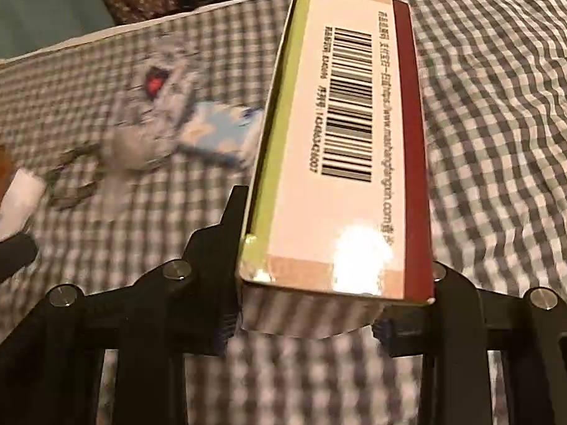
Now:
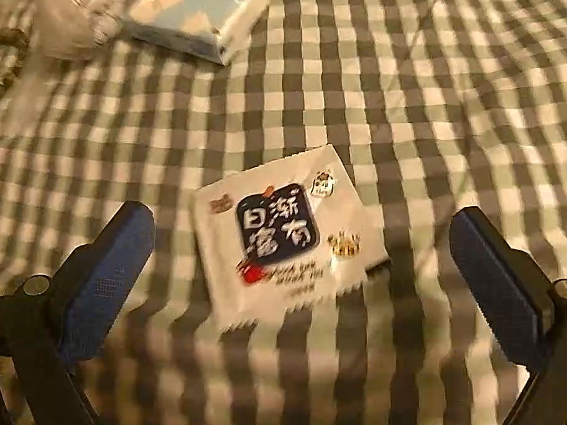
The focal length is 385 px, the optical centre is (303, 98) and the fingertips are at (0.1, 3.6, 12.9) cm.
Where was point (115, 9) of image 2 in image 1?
[168, 133]
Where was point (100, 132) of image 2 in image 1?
[174, 214]
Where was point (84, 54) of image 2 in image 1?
[153, 165]
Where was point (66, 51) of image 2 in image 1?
[140, 165]
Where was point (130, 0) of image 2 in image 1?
[178, 128]
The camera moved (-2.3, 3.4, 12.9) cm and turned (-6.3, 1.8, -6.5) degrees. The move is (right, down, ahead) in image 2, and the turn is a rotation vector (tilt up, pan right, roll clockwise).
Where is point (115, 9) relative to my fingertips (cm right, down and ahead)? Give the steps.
In image 1: (168, 133)
Lens distortion: too large to triangulate
Depth by eye ≈ 20.5 cm
Right of the camera ≈ -11.2 cm
Down from the camera ≈ -5.3 cm
Offset = (right, down, depth) − fingertips = (-11.2, -5.3, 20.5) − (0.1, 3.6, 12.9) = (-11.3, -8.9, 7.6) cm
Between the fingers? no
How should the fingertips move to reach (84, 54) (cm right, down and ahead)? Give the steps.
In image 1: (153, 165)
Lens distortion: too large to triangulate
Depth by eye ≈ 19.6 cm
Right of the camera ≈ -12.7 cm
Down from the camera ≈ -2.5 cm
Offset = (right, down, depth) − fingertips = (-12.7, -2.5, 19.6) − (0.1, 3.6, 12.9) = (-12.8, -6.1, 6.7) cm
Between the fingers? no
